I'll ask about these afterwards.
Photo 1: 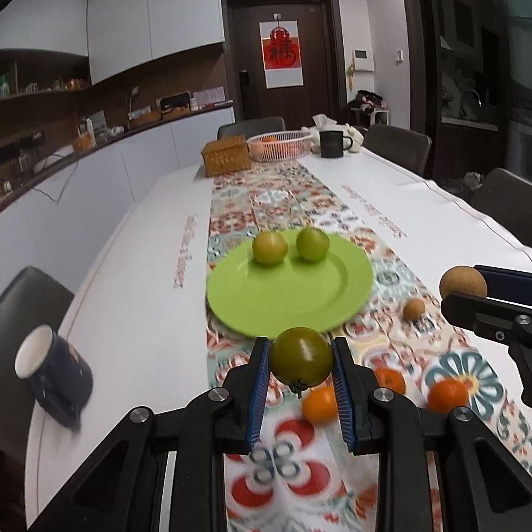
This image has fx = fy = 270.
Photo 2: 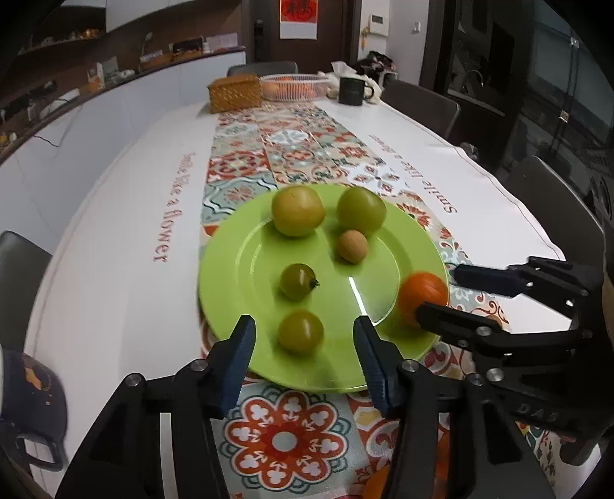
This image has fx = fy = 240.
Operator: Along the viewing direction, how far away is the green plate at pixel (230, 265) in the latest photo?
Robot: approximately 19.8 cm
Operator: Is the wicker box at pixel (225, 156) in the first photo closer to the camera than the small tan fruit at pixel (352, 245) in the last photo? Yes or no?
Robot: no
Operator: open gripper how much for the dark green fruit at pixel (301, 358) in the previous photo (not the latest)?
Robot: approximately 2.8 cm
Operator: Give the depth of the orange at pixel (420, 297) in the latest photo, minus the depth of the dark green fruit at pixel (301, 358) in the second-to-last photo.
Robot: 3.2 cm
